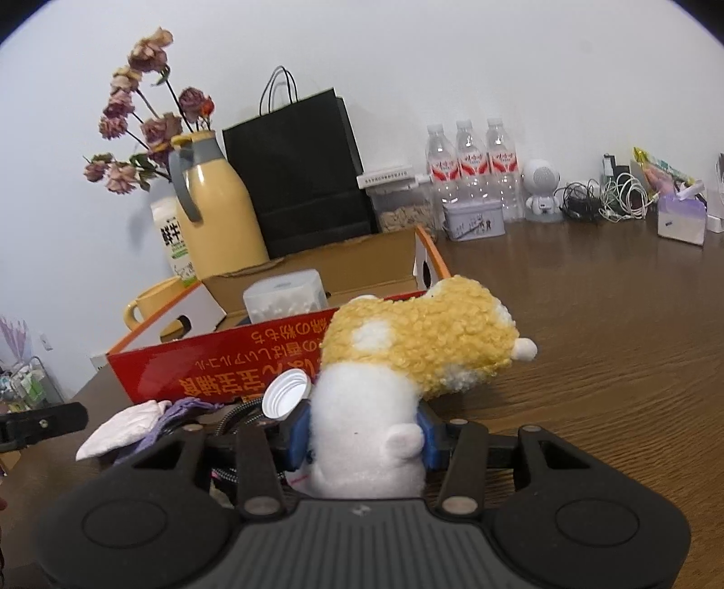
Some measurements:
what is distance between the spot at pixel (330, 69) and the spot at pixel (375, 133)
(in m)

0.18 m

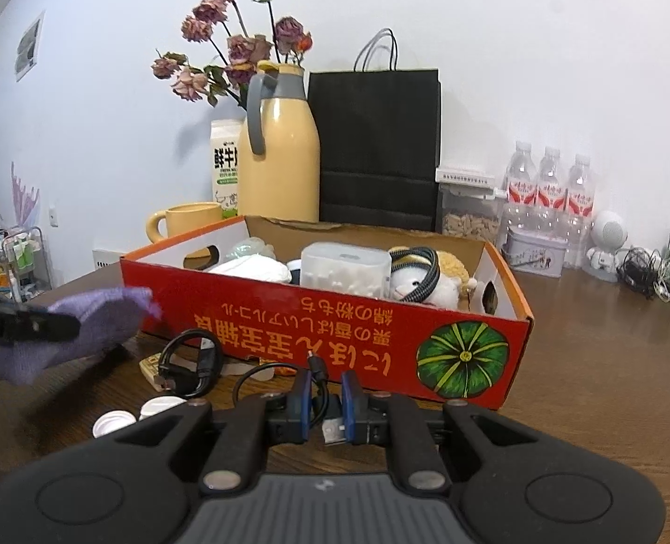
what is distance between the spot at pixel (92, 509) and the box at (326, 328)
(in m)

0.19 m

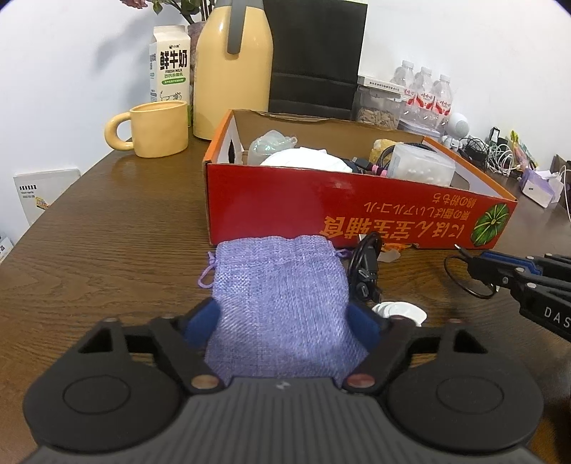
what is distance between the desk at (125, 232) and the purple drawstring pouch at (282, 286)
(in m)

0.16 m

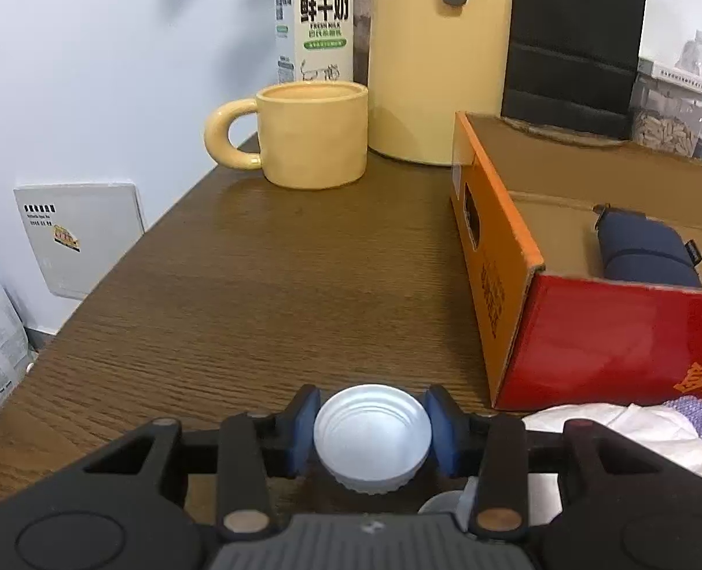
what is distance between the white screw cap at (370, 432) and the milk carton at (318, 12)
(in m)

0.44 m

